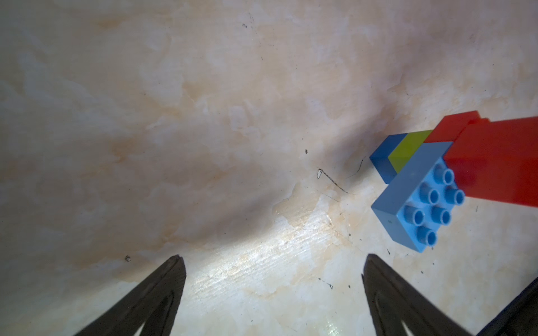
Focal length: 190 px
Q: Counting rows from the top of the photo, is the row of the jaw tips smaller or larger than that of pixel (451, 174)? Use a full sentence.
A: The row number is larger for the jaw tips.
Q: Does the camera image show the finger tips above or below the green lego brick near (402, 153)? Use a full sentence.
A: The finger tips appear below the green lego brick near (402, 153) in the camera image.
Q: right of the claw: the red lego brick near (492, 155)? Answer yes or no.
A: yes
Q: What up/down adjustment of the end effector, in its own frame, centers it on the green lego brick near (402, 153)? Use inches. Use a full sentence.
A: The up/down offset of the green lego brick near (402, 153) from the tool axis, in the tool frame, is 1.0 in up.
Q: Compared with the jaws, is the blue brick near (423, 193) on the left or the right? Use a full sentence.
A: To bring the tool in line with the blue brick near (423, 193), nudge it right.
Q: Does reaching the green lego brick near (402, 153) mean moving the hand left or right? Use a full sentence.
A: The green lego brick near (402, 153) is positioned to the gripper's right.
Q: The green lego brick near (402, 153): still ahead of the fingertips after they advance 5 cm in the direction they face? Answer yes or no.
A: yes
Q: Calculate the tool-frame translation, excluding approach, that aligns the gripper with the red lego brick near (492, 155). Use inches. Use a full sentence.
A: The in-plane displacement from the gripper axis to the red lego brick near (492, 155) amounts to 4.7 in right and 1.7 in up.
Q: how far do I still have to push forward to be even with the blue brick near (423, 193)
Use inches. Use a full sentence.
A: Along where the gripper points, the separation between its tips and the blue brick near (423, 193) is 1.2 in.
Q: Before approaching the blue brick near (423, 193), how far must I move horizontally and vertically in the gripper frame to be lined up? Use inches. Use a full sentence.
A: The alignment correction needed for the blue brick near (423, 193) in the tool frame is 3.6 in right and 0.8 in up.
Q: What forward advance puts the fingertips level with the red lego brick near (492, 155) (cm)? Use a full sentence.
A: To be level with the red lego brick near (492, 155), the gripper must still advance 2.9 cm.
